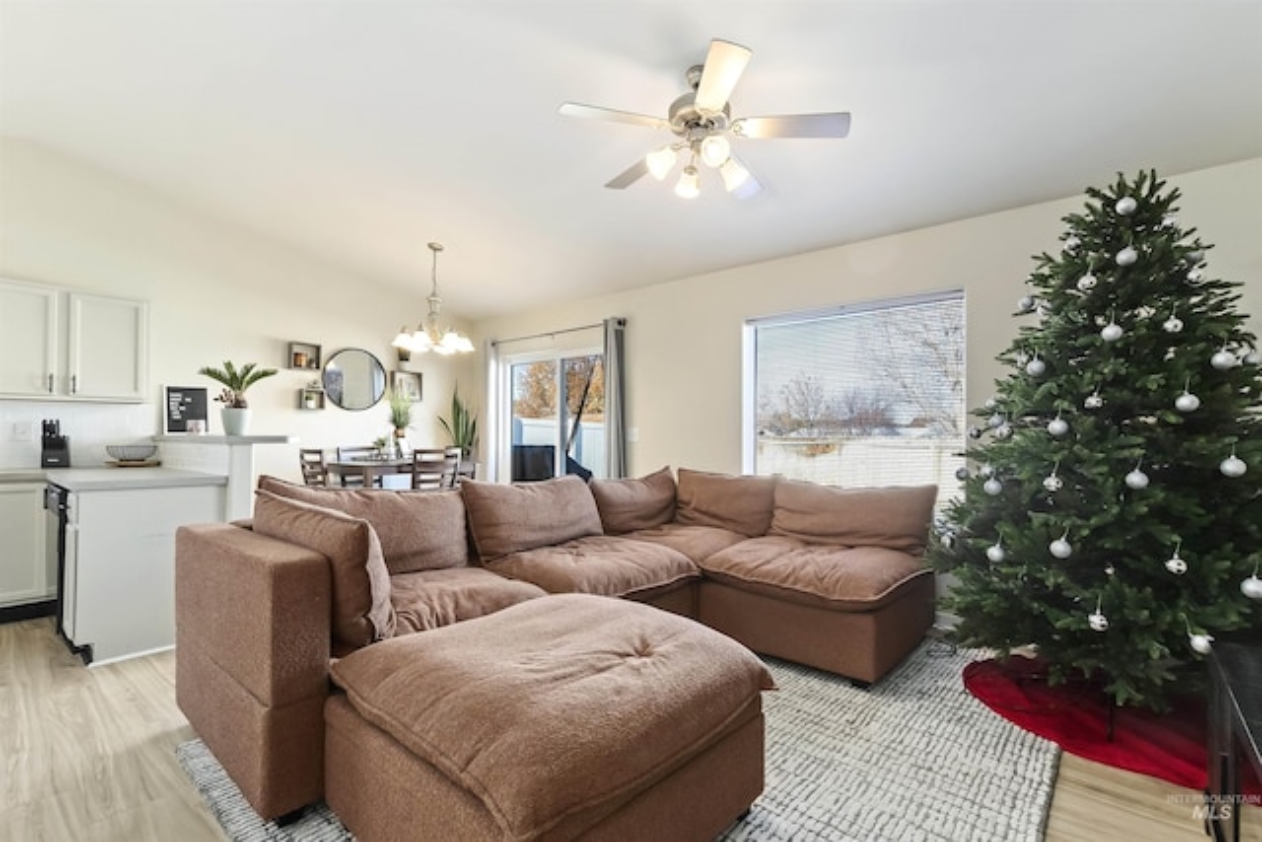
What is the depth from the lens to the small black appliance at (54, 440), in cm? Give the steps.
Edges: (55, 418), (55, 468)
True size across the line of sight ≈ 34.6 cm
Apparent size = 468 − 418 = 50 px
Focal length ≈ 570 px
Depth = focal length × true size ÷ apparent size = 570 × 34.6 ÷ 50 = 394.4 cm
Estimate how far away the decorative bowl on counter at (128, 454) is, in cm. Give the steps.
Edges: (105, 452), (157, 452)
True size across the line of sight ≈ 36.2 cm
Apparent size = 157 − 105 = 52 px
Depth = focal length × true size ÷ apparent size = 570 × 36.2 ÷ 52 = 396.8 cm
